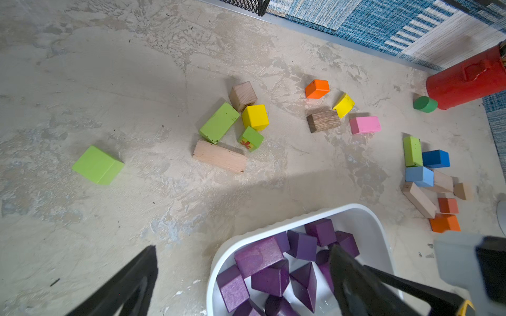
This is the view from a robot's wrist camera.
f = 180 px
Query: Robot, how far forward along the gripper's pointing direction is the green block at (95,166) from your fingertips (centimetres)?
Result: Approximately 10.2cm.
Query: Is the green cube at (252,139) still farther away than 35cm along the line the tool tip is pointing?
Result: no
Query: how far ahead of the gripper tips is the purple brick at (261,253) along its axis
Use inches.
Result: Approx. 3.4in.
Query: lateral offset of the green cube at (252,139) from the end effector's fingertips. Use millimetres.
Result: Roughly 11mm to the right for the green cube at (252,139).
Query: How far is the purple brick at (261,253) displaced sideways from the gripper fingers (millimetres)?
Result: 21mm to the right.
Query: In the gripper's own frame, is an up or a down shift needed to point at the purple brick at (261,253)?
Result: For pointing at the purple brick at (261,253), the required vertical shift in the gripper's frame is down.
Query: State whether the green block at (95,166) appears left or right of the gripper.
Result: Left, judging by the image.
